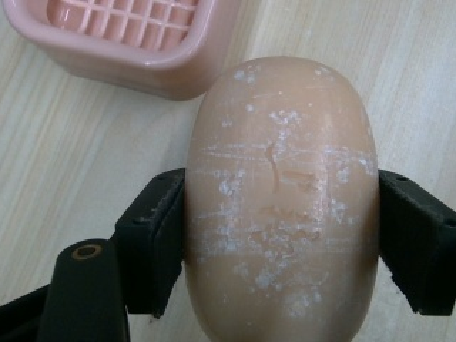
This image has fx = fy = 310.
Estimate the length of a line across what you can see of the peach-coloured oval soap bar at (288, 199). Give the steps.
Physical size ≈ 5.2 cm
Opposite edges: (185, 199), (378, 199)
Size in pixels = 378 - 185 = 193 px
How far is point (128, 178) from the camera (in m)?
0.145
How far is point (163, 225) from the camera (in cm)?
7.1
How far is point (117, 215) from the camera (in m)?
0.144
